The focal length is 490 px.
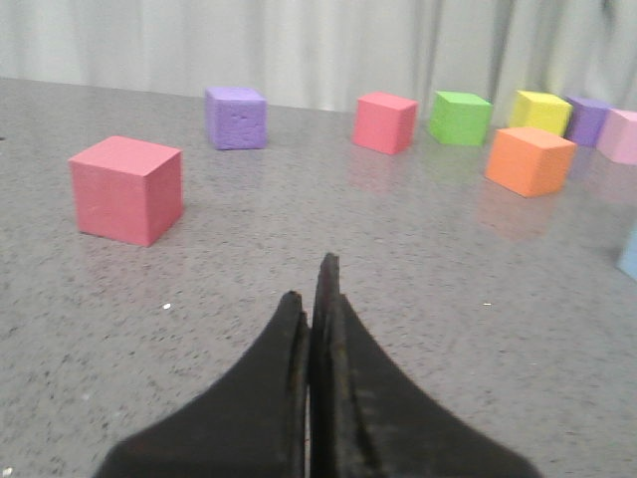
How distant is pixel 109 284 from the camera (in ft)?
1.090

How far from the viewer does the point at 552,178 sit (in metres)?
0.554

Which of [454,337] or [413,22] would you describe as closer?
[454,337]

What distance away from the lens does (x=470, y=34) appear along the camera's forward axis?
72.9 centimetres

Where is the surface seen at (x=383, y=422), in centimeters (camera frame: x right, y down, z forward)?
(0.9, 2.8, 6.6)

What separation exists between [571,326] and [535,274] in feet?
0.209

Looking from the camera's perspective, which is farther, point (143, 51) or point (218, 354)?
point (143, 51)

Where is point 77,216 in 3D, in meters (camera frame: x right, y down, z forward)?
(-0.186, 0.000, 0.378)

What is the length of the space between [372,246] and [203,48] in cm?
47.6

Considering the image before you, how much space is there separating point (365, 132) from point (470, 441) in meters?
0.587

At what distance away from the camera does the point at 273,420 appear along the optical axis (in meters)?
0.065

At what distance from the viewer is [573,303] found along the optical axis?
0.373 meters

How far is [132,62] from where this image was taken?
2.426 feet

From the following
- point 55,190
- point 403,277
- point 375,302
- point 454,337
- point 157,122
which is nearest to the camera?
point 454,337

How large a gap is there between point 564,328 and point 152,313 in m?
0.280

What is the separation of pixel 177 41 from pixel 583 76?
631mm

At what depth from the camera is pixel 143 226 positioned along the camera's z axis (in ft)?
1.211

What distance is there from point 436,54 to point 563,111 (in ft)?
0.672

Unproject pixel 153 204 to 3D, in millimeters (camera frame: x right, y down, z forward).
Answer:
(-125, -9, 370)

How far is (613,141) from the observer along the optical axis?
2.316 feet

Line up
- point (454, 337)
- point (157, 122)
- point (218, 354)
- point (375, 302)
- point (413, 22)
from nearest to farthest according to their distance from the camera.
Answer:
point (218, 354)
point (454, 337)
point (375, 302)
point (157, 122)
point (413, 22)

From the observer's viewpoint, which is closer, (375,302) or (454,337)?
(454,337)

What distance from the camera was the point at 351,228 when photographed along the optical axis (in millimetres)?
439
